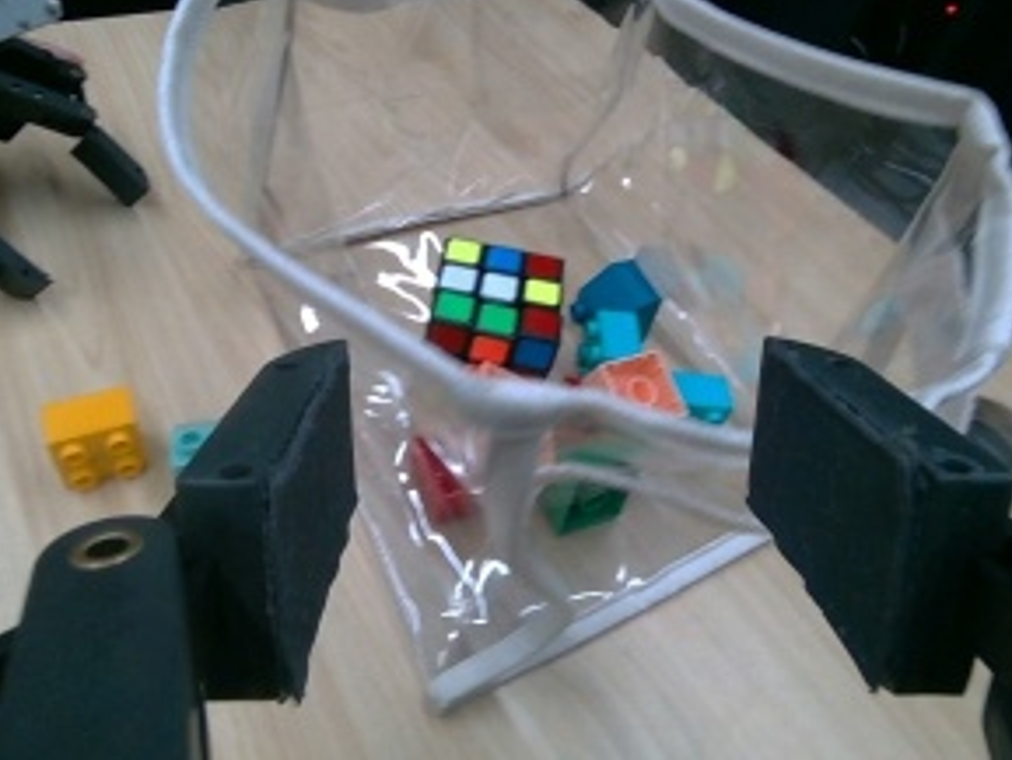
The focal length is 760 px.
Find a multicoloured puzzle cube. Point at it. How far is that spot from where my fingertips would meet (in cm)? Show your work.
Where the fingertips would meet: at (549, 398), depth ≈ 11.2 cm
Multicoloured puzzle cube: at (498, 288), depth ≈ 32.9 cm
Forward = object depth - fingertip depth = 32.9 - 11.2 = 21.7 cm
Right of the fingertips ≈ -0.4 cm
Down from the fingertips ≈ -3.1 cm
Distance = √(forward² + right² + down²) = √(21.7² + (-0.4)² + (-3.1)²) = 21.9 cm
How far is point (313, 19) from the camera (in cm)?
28.3
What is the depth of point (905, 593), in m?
0.072
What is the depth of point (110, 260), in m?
0.383
